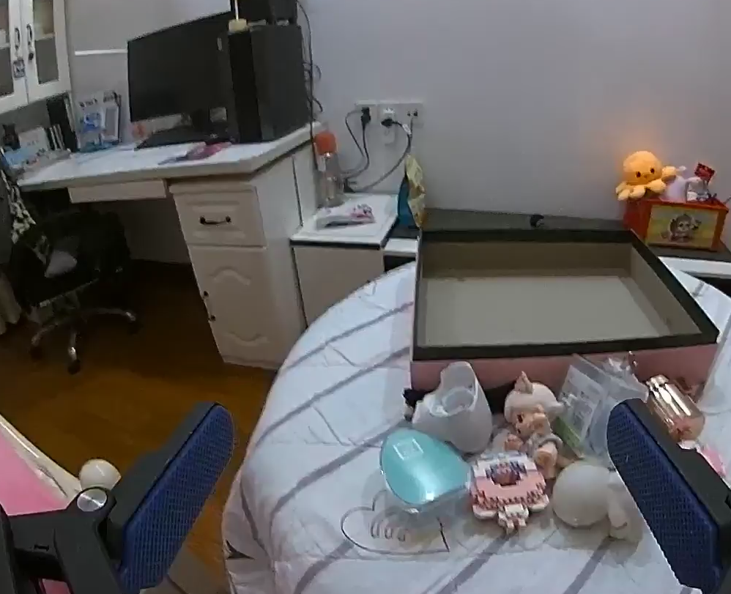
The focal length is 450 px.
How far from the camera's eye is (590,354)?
0.332 metres

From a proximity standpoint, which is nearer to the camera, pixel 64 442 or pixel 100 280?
pixel 64 442

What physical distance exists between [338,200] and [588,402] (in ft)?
4.556

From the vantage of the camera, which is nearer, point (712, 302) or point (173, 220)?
point (712, 302)

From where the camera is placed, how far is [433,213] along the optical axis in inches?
61.42

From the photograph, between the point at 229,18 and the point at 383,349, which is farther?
the point at 229,18

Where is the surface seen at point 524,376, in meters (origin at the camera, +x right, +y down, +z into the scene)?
(0.116, 0.060, 0.316)

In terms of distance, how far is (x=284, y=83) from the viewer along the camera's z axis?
4.337ft

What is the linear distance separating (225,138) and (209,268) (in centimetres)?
44.2

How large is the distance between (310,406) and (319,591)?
0.167 meters

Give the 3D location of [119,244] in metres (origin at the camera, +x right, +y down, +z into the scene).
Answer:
(-1.059, -0.205, 1.716)

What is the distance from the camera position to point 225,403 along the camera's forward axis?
1407 mm

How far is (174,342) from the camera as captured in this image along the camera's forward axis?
1.713 metres

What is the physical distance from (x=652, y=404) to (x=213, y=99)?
161.3 cm

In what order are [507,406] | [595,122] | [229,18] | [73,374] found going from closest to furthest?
[507,406] < [229,18] < [595,122] < [73,374]

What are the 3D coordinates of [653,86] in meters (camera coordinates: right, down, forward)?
(0.945, -0.700, 1.156)

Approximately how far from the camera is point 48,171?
5.145ft

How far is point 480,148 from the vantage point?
146.0cm

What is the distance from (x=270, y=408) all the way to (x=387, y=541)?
16.9 cm

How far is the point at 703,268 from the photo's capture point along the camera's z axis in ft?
3.541

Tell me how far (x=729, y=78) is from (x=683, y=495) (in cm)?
170.6

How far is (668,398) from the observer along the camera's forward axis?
0.287 metres

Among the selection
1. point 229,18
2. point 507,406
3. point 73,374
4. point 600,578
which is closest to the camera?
point 600,578
